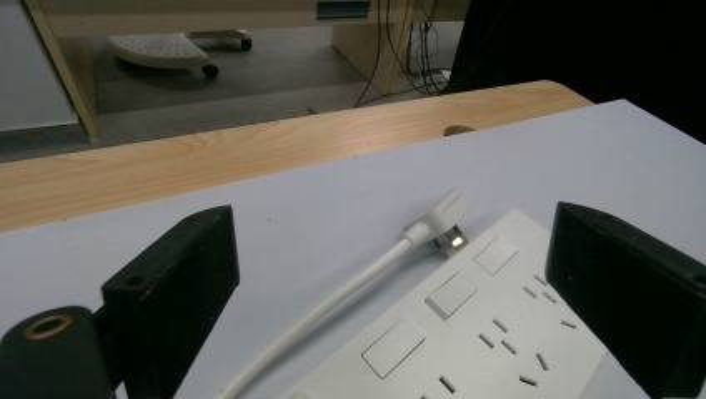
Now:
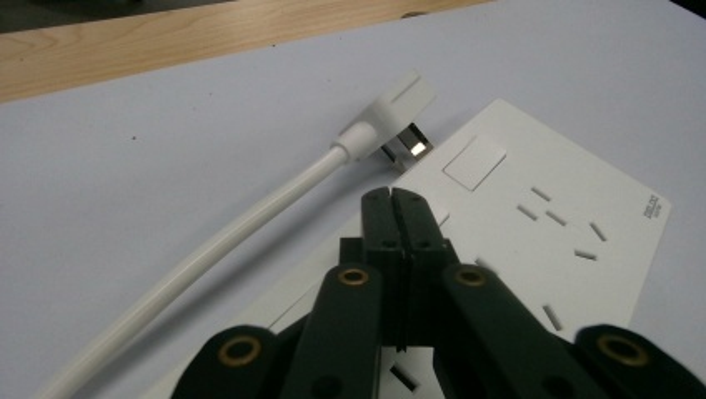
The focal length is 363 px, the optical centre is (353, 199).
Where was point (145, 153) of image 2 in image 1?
[276, 231]
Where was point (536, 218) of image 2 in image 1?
[536, 297]
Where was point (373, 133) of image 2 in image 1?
[428, 231]
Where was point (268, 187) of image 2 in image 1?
[355, 259]
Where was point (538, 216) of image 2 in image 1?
[537, 295]
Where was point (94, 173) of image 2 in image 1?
[247, 242]
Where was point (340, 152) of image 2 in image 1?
[406, 242]
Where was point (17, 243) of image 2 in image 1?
hidden
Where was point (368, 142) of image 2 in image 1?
[425, 235]
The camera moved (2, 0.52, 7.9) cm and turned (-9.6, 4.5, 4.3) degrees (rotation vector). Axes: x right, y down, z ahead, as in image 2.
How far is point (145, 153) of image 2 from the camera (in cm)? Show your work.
In image 1: (276, 231)
Lens distortion: small
Corrected for the turn = (276, 231) rotated by (9.6, -4.5, -4.3) degrees = (246, 177)
Shift in x = 246 - 145 = 101 px
Pixels from centre = 246 - 353 = -107 px
Depth = (focal length · move right - pixels from centre · move ahead) / shift = (363 · 2 - (-107) · 7.9) / 101 = (726 - (-845.3)) / 101 = 1571.3 / 101 = 15.6 cm
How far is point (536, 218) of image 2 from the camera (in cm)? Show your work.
In image 1: (536, 297)
Lens distortion: small
Corrected for the turn = (536, 297) rotated by (9.6, -4.5, -4.3) degrees = (501, 220)
Shift in x = 501 - 536 = -35 px
Pixels from centre = 501 - 353 = 148 px
Depth = (focal length · move right - pixels from centre · move ahead) / shift = (363 · 2 - 148 · 7.9) / (-35) = (726 - 1169.2) / (-35) = -443.2 / (-35) = 12.7 cm
